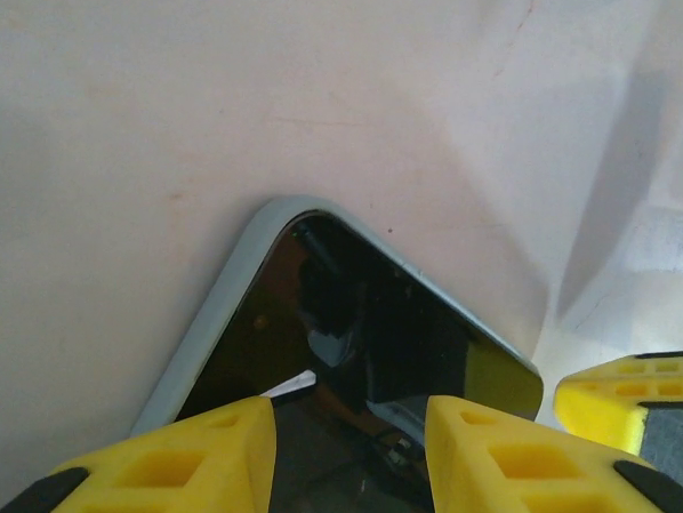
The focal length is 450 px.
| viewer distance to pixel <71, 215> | 7.5 cm |
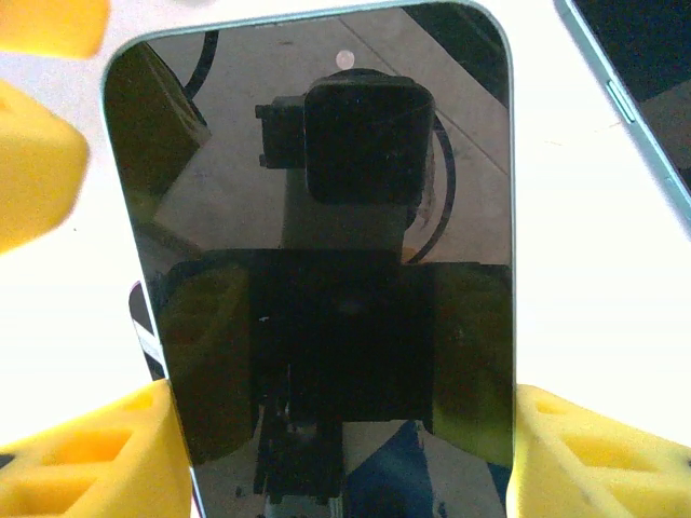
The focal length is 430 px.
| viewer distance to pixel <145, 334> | 17.2 cm |
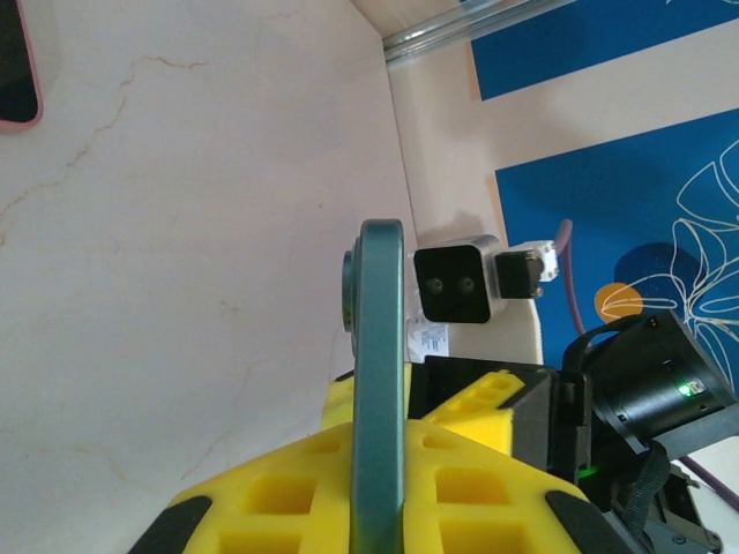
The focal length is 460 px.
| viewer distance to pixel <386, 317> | 7.2 cm |
